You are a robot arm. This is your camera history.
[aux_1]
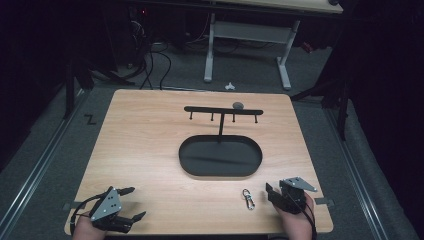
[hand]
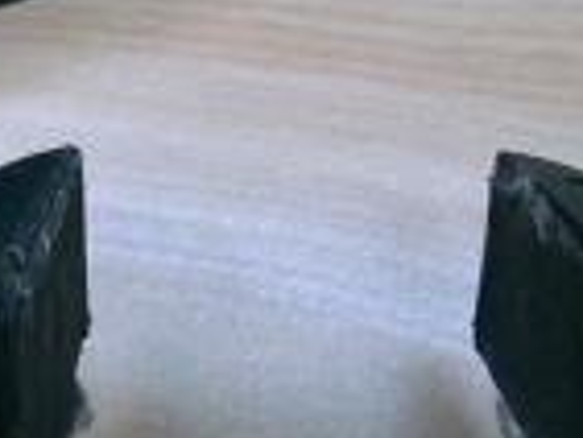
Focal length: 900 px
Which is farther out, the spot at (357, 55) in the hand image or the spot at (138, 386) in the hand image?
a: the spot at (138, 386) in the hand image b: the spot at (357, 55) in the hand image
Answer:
b
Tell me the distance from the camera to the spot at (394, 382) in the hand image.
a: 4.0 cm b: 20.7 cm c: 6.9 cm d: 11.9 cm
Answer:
d
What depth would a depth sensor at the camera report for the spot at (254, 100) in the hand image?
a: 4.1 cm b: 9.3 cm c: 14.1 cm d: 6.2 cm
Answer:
c
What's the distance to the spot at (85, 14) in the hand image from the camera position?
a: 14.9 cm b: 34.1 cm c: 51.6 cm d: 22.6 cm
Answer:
a
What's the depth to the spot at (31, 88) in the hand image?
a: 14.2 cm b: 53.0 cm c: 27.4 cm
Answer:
a
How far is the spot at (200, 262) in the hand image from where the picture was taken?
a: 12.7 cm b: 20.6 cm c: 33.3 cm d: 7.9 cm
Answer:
a
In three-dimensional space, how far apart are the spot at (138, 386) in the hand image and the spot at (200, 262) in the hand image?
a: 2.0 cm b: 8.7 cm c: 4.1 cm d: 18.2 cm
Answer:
a
